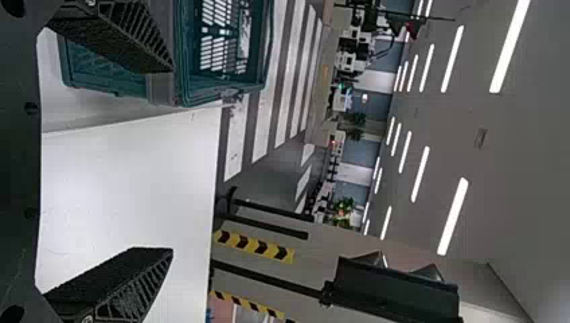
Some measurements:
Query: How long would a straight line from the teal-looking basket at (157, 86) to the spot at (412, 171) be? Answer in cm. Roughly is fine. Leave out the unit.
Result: 750
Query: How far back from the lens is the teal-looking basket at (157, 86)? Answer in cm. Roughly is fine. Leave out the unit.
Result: 32
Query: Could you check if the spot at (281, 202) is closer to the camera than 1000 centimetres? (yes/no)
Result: Yes.
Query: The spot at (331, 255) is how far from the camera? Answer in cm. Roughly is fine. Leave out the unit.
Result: 274
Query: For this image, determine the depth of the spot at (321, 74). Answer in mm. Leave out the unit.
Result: 6936
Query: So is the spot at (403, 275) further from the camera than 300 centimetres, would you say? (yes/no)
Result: No.
